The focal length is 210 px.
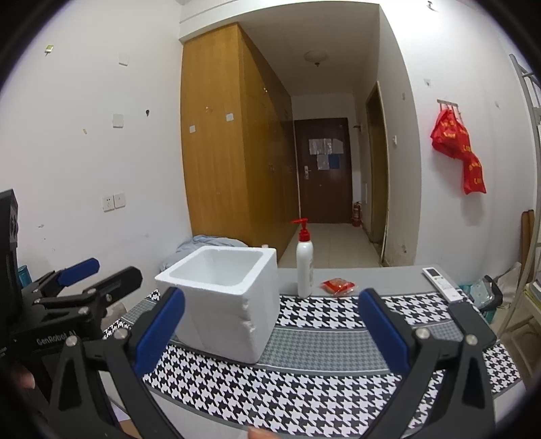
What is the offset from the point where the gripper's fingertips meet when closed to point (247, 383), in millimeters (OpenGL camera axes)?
(-39, -216, -141)

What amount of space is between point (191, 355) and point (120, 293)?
0.30 metres

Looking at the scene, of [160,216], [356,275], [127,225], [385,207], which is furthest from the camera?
[385,207]

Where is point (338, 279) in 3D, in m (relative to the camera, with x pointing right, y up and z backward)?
(0.184, -0.136, -0.533)

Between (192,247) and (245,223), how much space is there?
1.585 feet

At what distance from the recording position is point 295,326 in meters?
0.41

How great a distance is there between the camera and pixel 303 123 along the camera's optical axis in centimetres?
356.4

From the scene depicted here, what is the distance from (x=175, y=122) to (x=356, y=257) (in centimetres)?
243.2

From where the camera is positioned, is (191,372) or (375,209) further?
(375,209)

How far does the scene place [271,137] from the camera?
2.18m

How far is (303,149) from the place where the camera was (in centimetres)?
370.8

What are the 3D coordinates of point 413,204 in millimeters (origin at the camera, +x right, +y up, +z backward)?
(1052, 186, -1258)

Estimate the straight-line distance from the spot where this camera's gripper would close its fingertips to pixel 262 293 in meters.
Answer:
0.22

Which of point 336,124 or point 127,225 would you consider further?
point 336,124

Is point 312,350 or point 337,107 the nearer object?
point 312,350

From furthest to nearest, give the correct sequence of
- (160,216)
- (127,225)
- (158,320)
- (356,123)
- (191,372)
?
(356,123) > (160,216) > (127,225) > (191,372) > (158,320)

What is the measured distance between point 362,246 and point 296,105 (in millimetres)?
2887

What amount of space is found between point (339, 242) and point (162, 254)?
2399mm

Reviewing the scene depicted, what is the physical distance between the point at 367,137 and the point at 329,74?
3.826ft

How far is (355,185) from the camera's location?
11.890ft

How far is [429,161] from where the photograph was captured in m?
1.02

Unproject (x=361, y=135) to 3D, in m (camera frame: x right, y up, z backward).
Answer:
(1.510, 1.570, -2.977)

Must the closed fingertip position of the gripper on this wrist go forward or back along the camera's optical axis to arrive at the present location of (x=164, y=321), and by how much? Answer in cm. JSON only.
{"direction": "back", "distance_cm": 4.7}

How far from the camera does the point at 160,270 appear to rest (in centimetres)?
138.6

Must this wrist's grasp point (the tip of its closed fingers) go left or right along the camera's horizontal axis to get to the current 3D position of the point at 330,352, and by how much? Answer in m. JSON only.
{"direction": "right", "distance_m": 0.107}

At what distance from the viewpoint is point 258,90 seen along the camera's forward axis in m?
1.74

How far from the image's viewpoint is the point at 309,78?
2611 millimetres
